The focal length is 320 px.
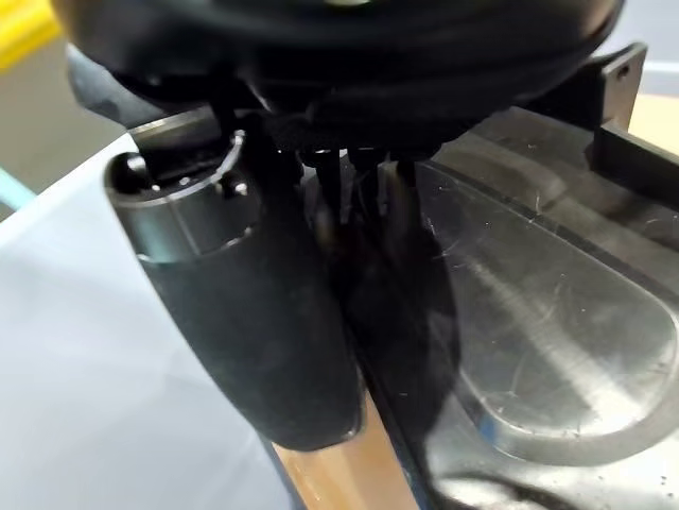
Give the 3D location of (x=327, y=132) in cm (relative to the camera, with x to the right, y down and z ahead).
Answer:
(-0.3, -2.8, 6.8)

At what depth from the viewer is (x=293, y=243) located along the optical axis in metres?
0.064

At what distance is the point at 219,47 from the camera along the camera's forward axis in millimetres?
44

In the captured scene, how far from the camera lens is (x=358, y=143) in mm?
75

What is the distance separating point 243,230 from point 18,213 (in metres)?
0.216

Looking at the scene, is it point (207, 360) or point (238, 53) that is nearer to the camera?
point (238, 53)

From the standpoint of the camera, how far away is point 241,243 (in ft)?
0.186

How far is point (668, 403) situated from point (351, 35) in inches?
4.97

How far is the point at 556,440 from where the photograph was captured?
0.092 meters

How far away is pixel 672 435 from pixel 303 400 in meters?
0.102

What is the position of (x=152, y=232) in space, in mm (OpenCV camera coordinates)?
(-31, -5, 53)

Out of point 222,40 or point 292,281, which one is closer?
point 222,40

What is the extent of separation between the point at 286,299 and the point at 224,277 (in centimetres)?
1.4

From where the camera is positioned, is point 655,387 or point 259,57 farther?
point 655,387

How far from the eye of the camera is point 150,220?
0.052 metres

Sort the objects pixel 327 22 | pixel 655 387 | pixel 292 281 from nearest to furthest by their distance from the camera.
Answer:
pixel 327 22, pixel 292 281, pixel 655 387

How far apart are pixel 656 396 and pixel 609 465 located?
2.5 cm

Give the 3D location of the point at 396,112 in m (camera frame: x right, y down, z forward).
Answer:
(0.010, -0.027, 0.058)

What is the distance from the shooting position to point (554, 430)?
0.092 meters

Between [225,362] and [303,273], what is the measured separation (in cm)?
2.6

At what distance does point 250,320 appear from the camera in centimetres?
6.5

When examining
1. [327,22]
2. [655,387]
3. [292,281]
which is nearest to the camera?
[327,22]

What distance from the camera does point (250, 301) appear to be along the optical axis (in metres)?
0.063
